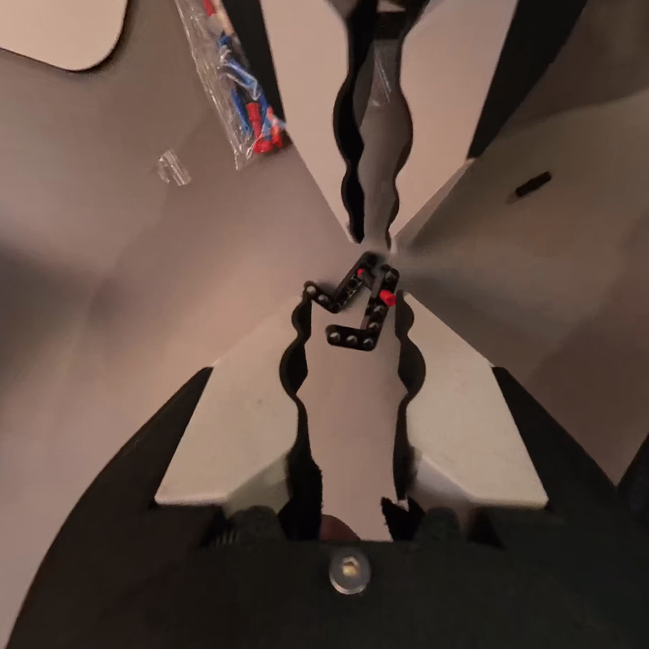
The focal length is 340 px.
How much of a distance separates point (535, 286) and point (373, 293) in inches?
3.56

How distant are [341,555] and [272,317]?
0.078 metres

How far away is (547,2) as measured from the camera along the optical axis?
72 mm

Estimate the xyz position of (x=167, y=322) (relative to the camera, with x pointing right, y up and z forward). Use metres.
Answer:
(-0.095, 0.001, 0.219)

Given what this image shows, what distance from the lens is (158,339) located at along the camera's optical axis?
22.1cm

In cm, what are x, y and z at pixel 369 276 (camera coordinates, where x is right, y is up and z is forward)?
(2.4, 2.5, 17.8)

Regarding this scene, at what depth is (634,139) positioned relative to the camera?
0.157 m

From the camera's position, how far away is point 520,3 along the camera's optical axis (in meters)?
0.074

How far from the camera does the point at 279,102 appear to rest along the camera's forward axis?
4.64 inches

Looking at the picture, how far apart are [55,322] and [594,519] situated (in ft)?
0.926

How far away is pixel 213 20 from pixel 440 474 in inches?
9.41

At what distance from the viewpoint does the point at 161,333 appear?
0.220 m

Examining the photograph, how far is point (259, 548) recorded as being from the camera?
52 mm

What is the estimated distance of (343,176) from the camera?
13.1 cm

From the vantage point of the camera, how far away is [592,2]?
0.506 feet

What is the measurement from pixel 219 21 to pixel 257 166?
73 mm

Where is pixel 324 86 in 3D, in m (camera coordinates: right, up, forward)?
(0.001, 0.073, 0.107)

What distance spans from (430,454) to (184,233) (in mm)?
192
